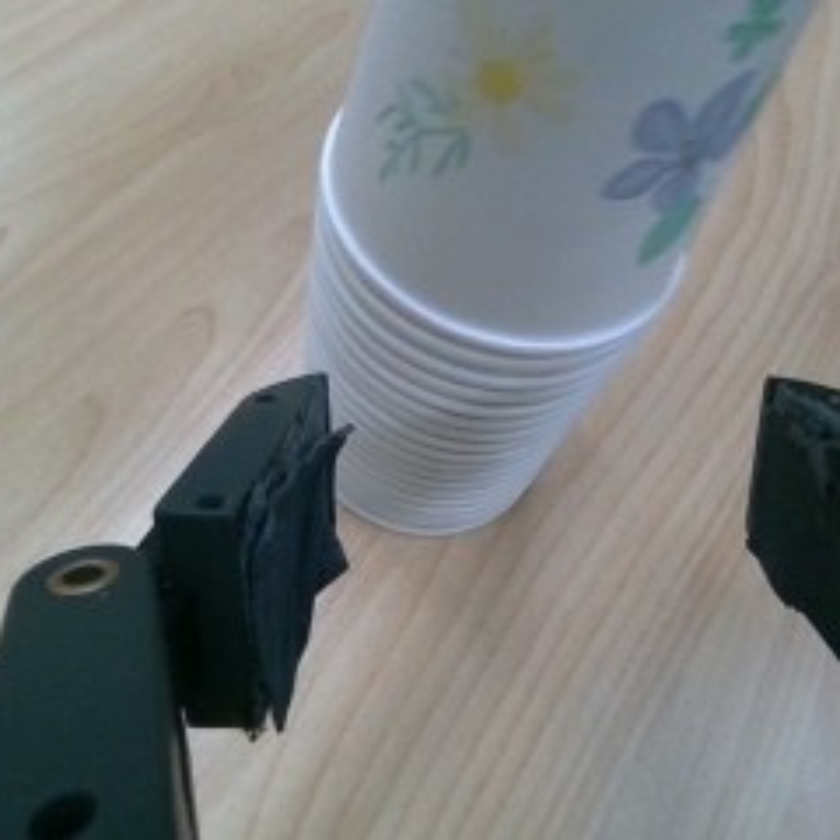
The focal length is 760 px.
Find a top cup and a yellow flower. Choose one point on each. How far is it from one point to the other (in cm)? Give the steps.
Top cup: at (547, 113), depth ≈ 9.6 cm
Yellow flower: at (509, 78), depth ≈ 9.4 cm
Offset across the image ≈ 0.6 cm
Depth offset = 9.6 - 9.4 = 0.2 cm
Total distance = √(offset across the image² + depth offset²) = √(0.6² + 0.2²) = 0.6 cm
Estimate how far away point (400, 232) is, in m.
0.12
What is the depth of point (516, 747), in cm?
19.0
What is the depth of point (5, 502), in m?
0.19
